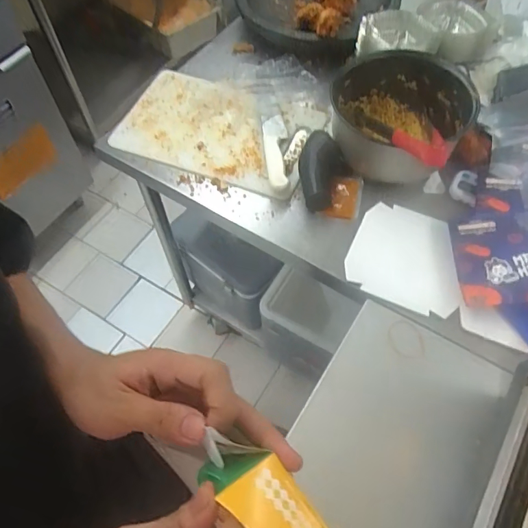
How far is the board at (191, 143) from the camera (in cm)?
85.8
